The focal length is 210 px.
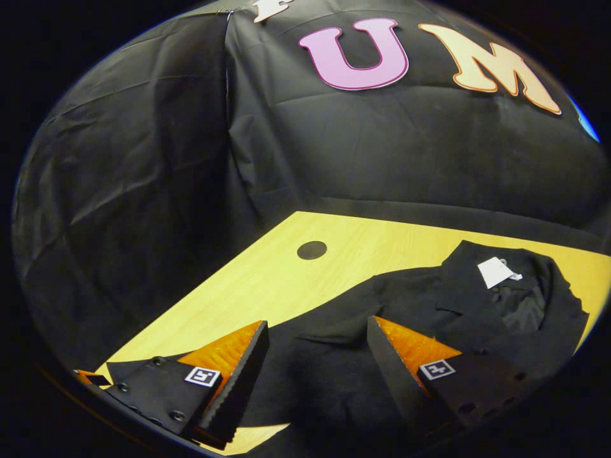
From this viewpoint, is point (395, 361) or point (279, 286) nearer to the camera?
point (395, 361)

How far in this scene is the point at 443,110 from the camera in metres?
0.36

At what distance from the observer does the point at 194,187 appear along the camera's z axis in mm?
715

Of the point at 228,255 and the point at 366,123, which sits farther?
the point at 228,255

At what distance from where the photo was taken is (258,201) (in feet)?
2.67

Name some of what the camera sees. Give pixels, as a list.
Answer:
- white label (497, 272)

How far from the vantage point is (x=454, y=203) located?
0.43 meters

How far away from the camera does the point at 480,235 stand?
1.183 ft

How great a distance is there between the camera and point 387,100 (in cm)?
42.8

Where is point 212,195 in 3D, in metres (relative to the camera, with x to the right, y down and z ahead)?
(-0.366, -0.158, 0.765)

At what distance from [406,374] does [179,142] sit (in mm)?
924

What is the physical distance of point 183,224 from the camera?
2.341 ft

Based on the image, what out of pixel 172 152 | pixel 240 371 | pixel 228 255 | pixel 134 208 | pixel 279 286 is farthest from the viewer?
pixel 228 255

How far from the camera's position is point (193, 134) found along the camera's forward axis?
67.1cm

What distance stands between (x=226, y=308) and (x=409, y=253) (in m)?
0.35

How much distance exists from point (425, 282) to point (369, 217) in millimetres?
353

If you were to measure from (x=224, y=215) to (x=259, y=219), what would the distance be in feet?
0.49

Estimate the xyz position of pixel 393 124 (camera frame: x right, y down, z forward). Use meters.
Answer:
(0.224, -0.320, 0.456)
